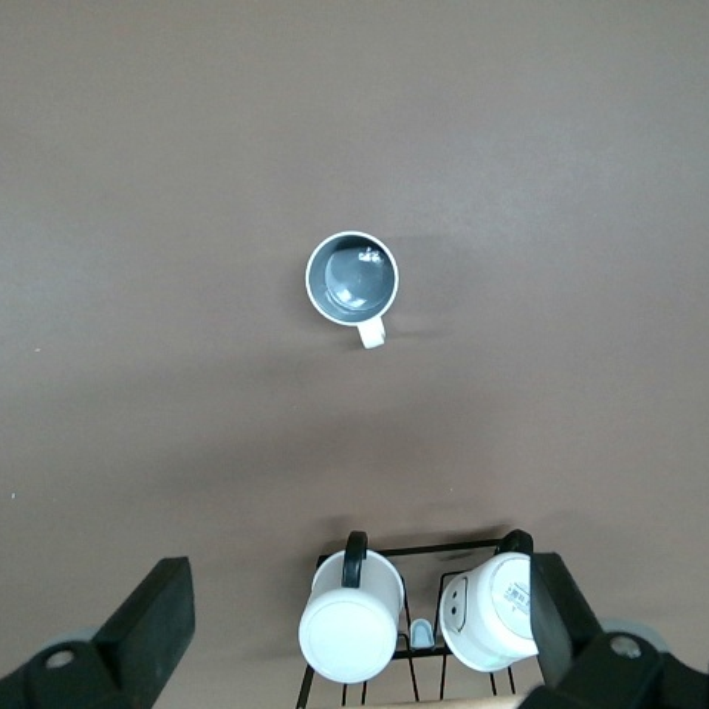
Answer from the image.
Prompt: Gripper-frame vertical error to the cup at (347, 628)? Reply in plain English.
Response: In the wrist camera image, the vertical offset of the cup at (347, 628) from the gripper's pointing line is 21.6 cm down.

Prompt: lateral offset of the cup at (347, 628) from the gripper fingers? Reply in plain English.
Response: With respect to the gripper tips, the lateral displacement of the cup at (347, 628) is 3.2 cm to the left.

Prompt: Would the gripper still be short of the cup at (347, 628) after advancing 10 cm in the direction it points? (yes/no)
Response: yes

